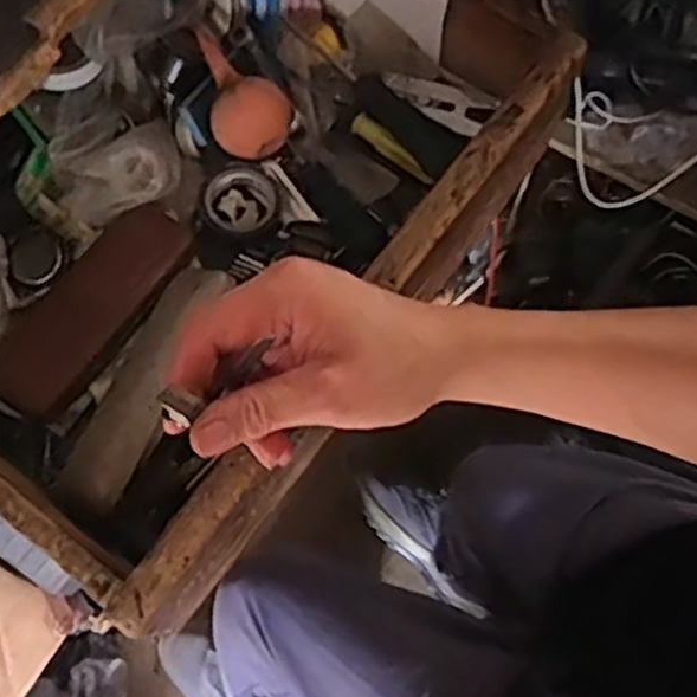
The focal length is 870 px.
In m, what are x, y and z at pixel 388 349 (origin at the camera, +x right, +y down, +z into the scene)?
(0.017, 0.000, 0.378)

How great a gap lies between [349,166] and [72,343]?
0.209 metres

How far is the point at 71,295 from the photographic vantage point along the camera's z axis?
522mm

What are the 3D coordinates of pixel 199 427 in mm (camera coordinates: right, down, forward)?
(-62, 33, 361)

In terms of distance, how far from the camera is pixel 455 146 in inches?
22.12

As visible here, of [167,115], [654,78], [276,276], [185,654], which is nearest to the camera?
[276,276]

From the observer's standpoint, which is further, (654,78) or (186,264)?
(654,78)

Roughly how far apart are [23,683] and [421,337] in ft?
2.423

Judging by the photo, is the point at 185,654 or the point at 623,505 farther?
the point at 185,654

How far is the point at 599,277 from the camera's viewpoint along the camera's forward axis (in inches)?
42.05

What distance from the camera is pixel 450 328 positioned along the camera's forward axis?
0.392 meters

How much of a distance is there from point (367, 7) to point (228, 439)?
34.0 cm

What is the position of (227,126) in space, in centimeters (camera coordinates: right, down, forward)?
(-7.7, -14.1, 54.9)

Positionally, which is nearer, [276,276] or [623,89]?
[276,276]

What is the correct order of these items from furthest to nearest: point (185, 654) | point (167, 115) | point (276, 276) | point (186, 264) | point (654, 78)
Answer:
point (185, 654)
point (654, 78)
point (167, 115)
point (186, 264)
point (276, 276)

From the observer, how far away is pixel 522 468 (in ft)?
2.153

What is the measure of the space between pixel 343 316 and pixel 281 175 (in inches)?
8.94

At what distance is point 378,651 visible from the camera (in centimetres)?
61.4

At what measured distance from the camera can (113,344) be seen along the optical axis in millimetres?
516

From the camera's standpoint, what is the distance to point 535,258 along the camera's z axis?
1.074 m

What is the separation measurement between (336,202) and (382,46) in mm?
122

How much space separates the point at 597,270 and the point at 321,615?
61.0 cm

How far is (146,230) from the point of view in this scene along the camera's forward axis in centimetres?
53.9
